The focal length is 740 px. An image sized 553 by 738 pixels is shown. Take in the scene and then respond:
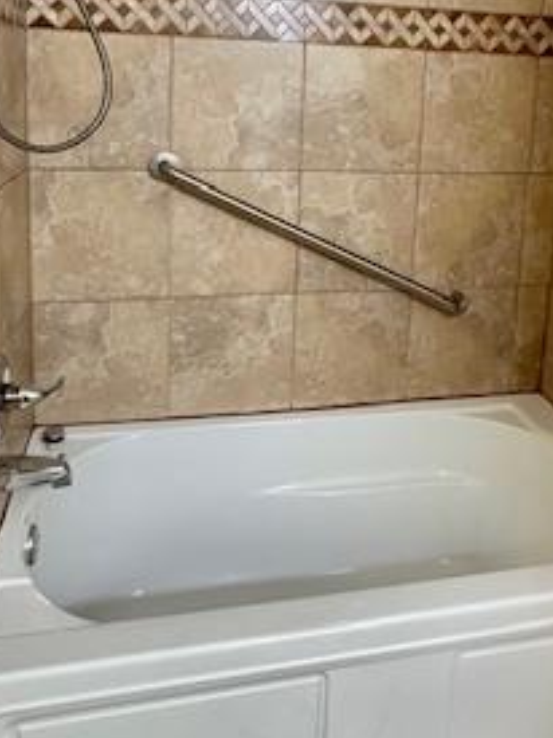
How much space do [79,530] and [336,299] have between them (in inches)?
32.1

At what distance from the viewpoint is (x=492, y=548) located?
207 cm

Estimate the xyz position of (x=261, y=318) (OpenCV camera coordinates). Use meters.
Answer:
(-0.03, -0.15, 1.95)

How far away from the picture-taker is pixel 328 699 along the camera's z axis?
1373mm

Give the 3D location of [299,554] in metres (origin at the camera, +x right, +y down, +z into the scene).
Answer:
(0.07, 0.44, 2.07)

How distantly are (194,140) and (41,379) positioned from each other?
0.70 m

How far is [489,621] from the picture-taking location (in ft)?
4.56

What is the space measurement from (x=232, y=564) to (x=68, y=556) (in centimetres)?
41

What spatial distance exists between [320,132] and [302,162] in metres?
0.09

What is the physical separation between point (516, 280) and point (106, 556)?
4.14ft

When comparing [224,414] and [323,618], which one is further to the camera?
[224,414]

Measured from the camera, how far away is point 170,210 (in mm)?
1791

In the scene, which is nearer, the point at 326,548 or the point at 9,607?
the point at 9,607

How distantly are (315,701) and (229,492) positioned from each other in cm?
72

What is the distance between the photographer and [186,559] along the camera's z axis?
203cm

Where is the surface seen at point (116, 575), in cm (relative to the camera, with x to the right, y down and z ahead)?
(-37, 46, 197)

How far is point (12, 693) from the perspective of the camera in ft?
4.10

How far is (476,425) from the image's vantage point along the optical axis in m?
2.05

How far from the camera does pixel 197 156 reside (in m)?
1.75

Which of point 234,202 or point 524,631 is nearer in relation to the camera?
point 524,631

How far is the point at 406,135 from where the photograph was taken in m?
1.81
